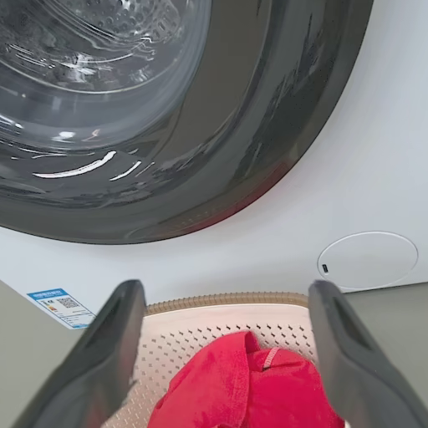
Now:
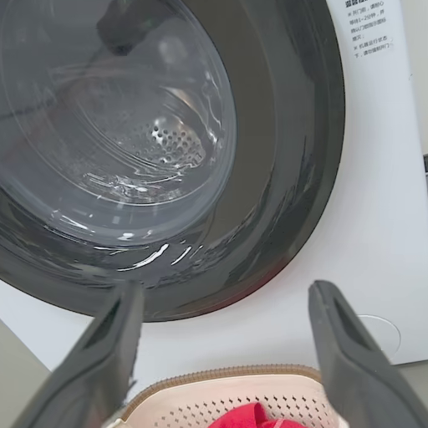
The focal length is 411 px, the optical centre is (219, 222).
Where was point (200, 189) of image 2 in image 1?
[163, 74]
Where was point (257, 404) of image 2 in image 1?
[249, 332]
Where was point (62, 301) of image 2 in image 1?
[10, 220]
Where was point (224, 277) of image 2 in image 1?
[204, 189]
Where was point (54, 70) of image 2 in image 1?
out of view
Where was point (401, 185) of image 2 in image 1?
out of view
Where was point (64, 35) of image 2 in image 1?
out of view
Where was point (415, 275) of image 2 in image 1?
out of view
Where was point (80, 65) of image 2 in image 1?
out of view
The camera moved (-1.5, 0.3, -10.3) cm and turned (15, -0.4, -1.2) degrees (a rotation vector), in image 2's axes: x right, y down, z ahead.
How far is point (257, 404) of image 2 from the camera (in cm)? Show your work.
Match in image 1: (249, 332)
Lens distortion: small
Without the rotation = (249, 332) rotated by (-15, 0.4, 1.2) degrees = (252, 460)
Disparity in y = 460 - 404 = 56 px
Pixels from centre = 460 - 222 = 238 px
Depth = (focal length * move down - pixels from centre * move ahead) / disparity = (411 * 0.3 - 238 * (-10.3)) / 56 = (123.3 - (-2451.4)) / 56 = 2574.7 / 56 = 46.0 cm
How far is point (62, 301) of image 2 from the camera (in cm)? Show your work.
Match in image 1: (10, 220)
Lens distortion: small
Without the rotation = (10, 220) rotated by (-15, 0.4, 1.2) degrees = (6, 325)
Disparity in x = 6 - 62 = -56 px
Pixels from centre = 6 - 219 = -213 px
Depth = (focal length * move right - pixels from centre * move ahead) / disparity = (411 * (-1.5) - (-213) * (-10.3)) / (-56) = (-616.5 - 2193.9) / (-56) = -2810.4 / (-56) = 50.2 cm
